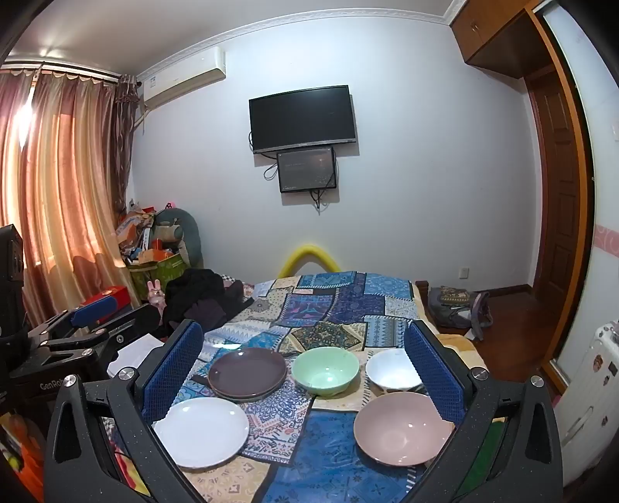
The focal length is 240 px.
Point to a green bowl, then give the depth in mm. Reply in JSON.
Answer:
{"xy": [325, 370], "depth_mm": 514}

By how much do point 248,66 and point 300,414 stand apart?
2.15 m

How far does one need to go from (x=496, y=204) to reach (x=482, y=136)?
55.2 centimetres

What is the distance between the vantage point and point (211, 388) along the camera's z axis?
1.561ft

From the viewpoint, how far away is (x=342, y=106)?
1.38 m

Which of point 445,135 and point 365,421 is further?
point 445,135

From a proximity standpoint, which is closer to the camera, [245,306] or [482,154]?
[245,306]

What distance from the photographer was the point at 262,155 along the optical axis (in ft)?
5.37

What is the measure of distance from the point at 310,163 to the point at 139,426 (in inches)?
64.41

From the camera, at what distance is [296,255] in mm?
1776

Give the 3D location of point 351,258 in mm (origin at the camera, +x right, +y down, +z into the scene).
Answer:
(359, 10, 1746)

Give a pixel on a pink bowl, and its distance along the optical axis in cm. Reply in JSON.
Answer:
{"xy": [402, 426], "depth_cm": 30.9}

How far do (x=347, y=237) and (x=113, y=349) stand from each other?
1678 mm

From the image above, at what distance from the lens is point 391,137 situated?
145.1cm

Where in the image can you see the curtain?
[58, 194]

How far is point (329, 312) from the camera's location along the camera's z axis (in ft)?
2.79

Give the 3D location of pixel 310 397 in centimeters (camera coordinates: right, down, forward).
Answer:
(1.6, 28.9, 43.5)

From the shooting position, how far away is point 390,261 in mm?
1705

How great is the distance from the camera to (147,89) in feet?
4.77

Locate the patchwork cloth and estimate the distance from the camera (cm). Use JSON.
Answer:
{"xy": [317, 457], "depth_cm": 28.1}

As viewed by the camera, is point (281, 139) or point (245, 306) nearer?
point (245, 306)

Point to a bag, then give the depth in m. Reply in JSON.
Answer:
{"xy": [457, 306], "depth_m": 1.346}

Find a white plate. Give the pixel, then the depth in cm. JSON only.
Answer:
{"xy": [203, 431], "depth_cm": 33.6}
